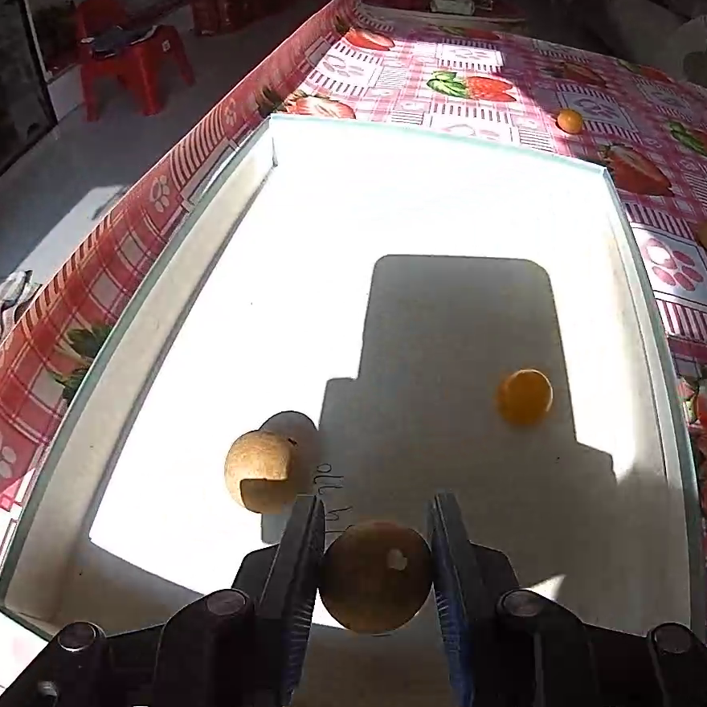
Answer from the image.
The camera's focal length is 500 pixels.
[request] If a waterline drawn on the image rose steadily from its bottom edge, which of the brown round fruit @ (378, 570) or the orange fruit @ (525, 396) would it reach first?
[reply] the brown round fruit
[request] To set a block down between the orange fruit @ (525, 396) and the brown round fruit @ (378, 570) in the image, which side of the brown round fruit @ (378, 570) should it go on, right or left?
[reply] right
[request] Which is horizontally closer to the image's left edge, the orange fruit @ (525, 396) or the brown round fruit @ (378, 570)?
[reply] the brown round fruit
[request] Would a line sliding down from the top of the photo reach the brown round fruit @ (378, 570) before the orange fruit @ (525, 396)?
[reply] no
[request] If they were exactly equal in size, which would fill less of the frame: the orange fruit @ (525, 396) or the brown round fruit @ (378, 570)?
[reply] the orange fruit
